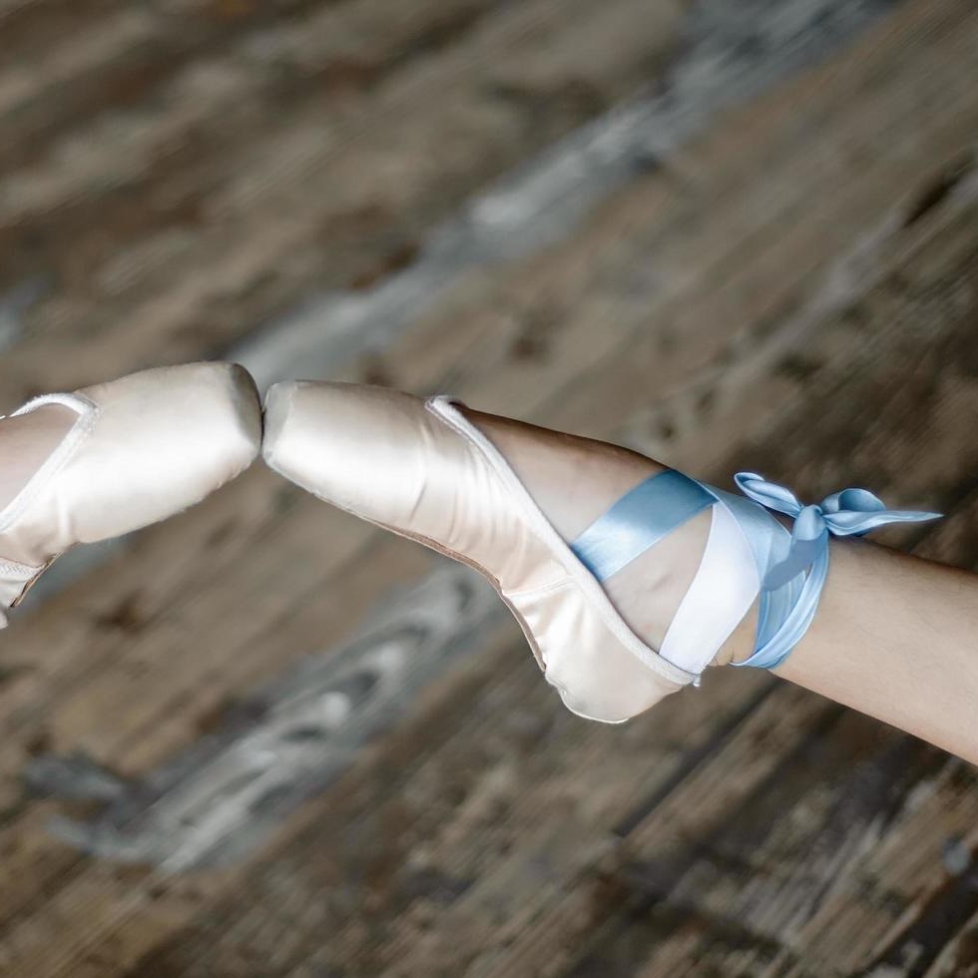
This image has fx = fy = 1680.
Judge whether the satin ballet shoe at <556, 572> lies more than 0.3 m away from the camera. yes
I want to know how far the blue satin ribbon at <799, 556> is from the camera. 0.709 m
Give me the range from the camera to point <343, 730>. 0.867 m
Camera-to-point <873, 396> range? 0.956 m
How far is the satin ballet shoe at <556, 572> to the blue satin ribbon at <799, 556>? 0.101 m
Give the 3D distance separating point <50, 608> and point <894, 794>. 0.443 m
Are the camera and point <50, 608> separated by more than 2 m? no
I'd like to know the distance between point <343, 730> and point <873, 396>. 0.363 m
